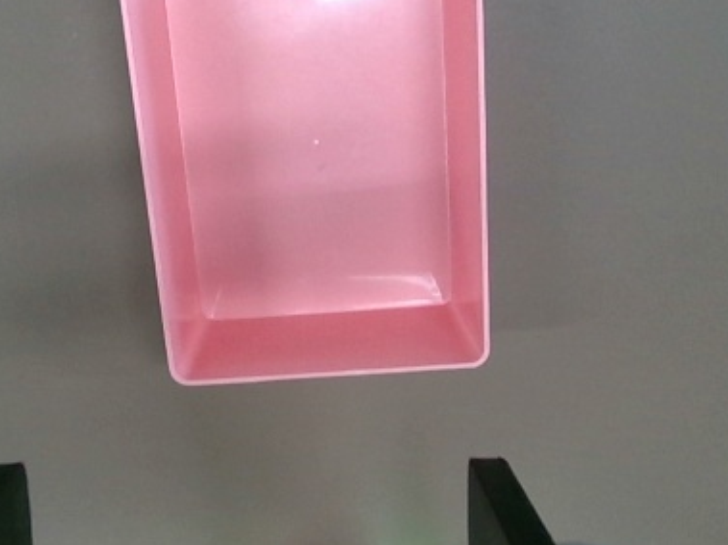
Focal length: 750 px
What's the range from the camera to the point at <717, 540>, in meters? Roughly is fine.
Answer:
0.76 m
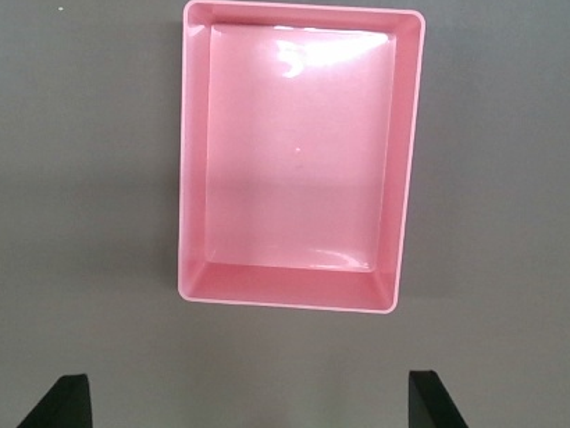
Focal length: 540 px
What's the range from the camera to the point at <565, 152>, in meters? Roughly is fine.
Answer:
0.64 m
